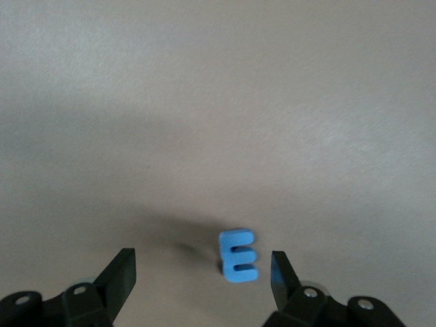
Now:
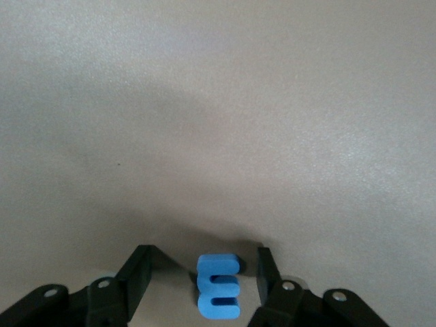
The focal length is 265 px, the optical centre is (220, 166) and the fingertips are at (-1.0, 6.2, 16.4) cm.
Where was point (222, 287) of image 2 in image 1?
[241, 256]
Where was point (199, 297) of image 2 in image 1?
[223, 265]
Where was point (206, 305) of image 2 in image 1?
[229, 271]
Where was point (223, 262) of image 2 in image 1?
[240, 235]
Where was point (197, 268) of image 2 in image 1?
[219, 242]
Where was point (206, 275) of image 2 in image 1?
[227, 247]
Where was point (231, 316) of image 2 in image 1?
[250, 278]
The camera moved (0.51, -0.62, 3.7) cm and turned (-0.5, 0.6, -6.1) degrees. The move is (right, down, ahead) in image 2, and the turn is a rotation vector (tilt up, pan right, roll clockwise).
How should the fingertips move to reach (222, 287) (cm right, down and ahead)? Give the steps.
Match in image 1: (241, 256)
Lens distortion: small
Without the rotation = (241, 256) rotated by (0.5, -0.6, 6.1) degrees = (229, 255)
Parallax in y = 255 − 287 = -32 px
Pixels from centre = 255 − 166 = 89 px
Depth = (focal length × move down − pixels from centre × move ahead) / parallax = (265 × (-0.62) − 89 × 3.7) / (-32) = (-164.3 − 329.3) / (-32) = -493.6 / (-32) = 15.4 cm
Right of the camera = (x − centre x) × depth / focal length = (222 − 220) × 15.4 / 265 = 0.1 cm
Down from the camera = (y − centre y) × depth / focal length = (287 − 166) × 15.4 / 265 = 7.0 cm
Offset = (right, down, depth) − fingertips = (0.1, 7.0, 15.4) − (-1.0, 6.2, 16.4) = (1.1, 0.8, -1.0) cm
Between the fingers? yes
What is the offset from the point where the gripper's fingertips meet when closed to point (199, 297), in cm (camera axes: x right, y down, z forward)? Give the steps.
Match in image 1: (223, 265)
Lens distortion: small
Without the rotation = (223, 265) rotated by (0.5, -0.6, 6.1) degrees = (210, 262)
Parallax in y = 262 − 297 = -35 px
Pixels from centre = 262 − 166 = 96 px
Depth = (focal length × move down − pixels from centre × move ahead) / parallax = (265 × (-0.62) − 96 × 3.7) / (-35) = (-164.3 − 355.2) / (-35) = -519.5 / (-35) = 14.8 cm
Right of the camera = (x − centre x) × depth / focal length = (199 − 220) × 14.8 / 265 = -1.2 cm
Down from the camera = (y − centre y) × depth / focal length = (297 − 166) × 14.8 / 265 = 7.3 cm
Offset = (right, down, depth) − fingertips = (-1.2, 7.3, 14.8) − (-1.0, 6.2, 16.4) = (-0.2, 1.1, -1.6) cm
Between the fingers? maybe
